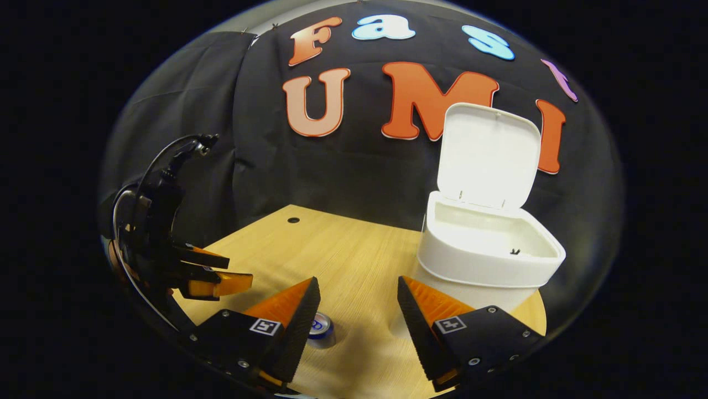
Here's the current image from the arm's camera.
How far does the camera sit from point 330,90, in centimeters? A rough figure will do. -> around 49 cm
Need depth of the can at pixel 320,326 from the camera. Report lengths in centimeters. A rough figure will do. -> around 22 cm
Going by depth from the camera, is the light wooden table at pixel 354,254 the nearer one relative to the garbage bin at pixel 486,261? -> nope
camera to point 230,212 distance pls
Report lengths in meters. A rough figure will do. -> around 0.69 m
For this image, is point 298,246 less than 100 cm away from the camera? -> yep
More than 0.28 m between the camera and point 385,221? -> yep
